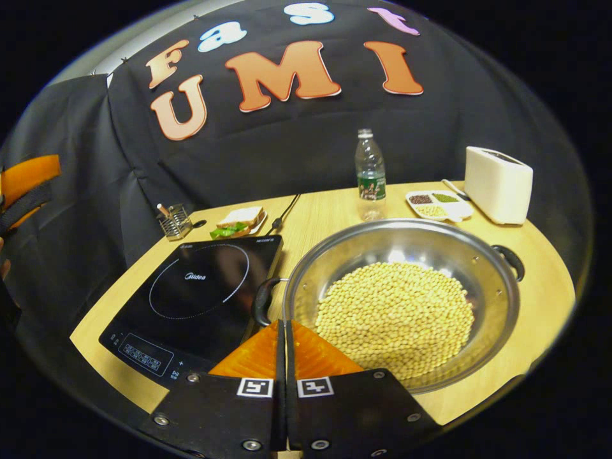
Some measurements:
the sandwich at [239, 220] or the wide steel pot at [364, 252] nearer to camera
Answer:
wide steel pot
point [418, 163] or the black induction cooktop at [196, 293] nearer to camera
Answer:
black induction cooktop at [196, 293]
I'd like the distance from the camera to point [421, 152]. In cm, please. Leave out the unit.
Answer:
59.9
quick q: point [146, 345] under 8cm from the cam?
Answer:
no
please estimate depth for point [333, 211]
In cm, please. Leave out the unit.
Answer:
52.2
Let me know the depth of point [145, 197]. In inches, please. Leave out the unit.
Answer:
28.8
